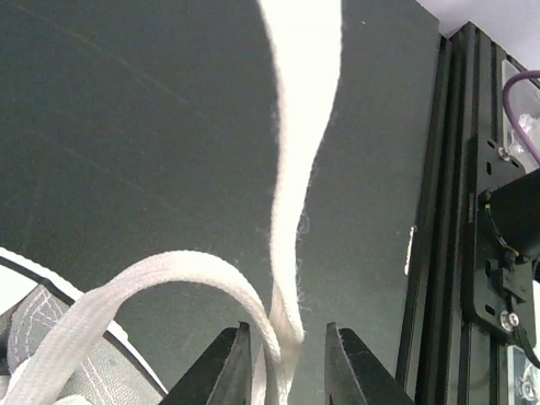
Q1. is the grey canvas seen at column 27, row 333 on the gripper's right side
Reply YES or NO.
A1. NO

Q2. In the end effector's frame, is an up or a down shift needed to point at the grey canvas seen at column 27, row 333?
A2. Down

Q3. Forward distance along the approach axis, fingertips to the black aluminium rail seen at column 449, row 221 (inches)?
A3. 9.3 in

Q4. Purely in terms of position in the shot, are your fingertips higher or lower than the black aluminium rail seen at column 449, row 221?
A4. Lower

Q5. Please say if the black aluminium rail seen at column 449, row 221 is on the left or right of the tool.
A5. Right

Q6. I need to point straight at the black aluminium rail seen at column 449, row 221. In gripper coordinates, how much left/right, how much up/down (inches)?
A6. 5.1 in to the right, then 3.7 in down

